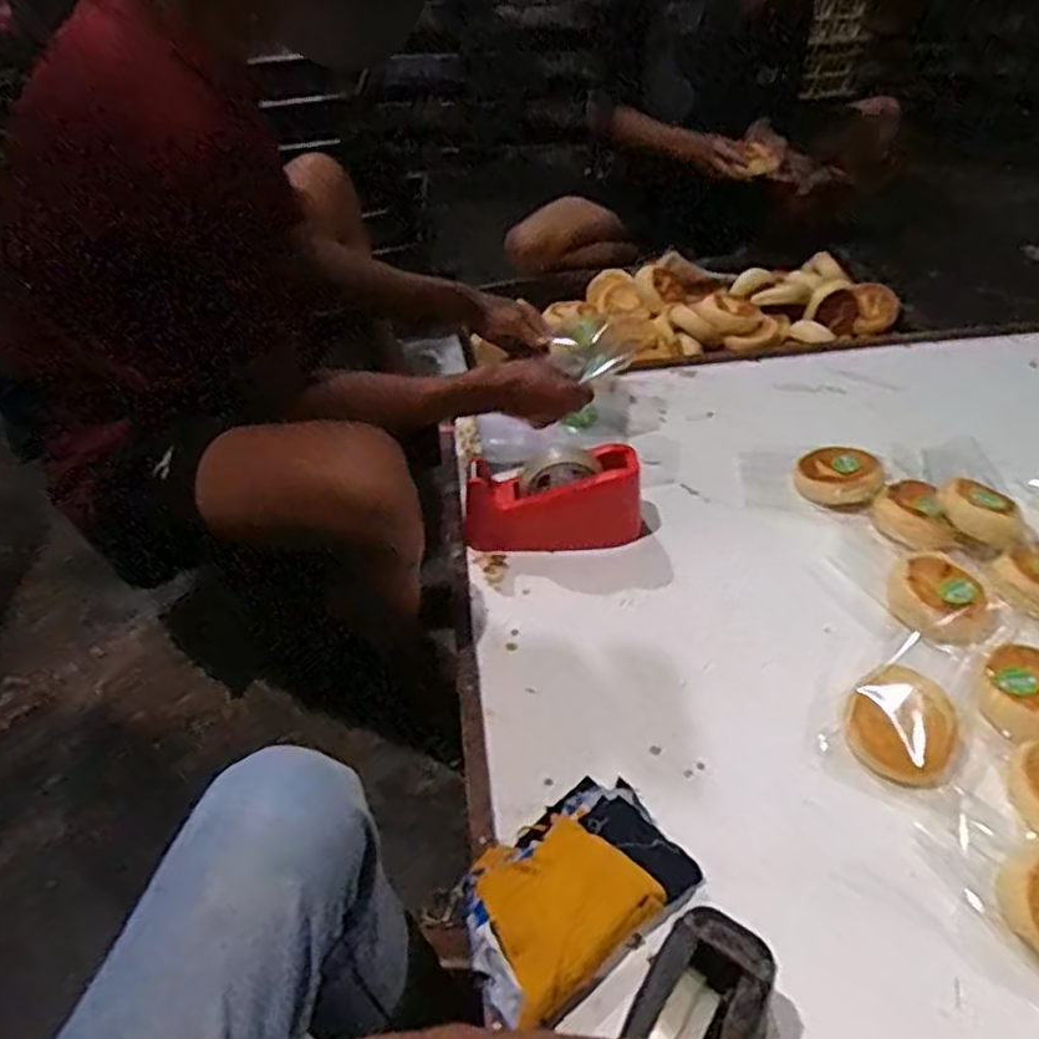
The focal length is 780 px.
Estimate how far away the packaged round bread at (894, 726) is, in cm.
71.3
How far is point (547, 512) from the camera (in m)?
0.854
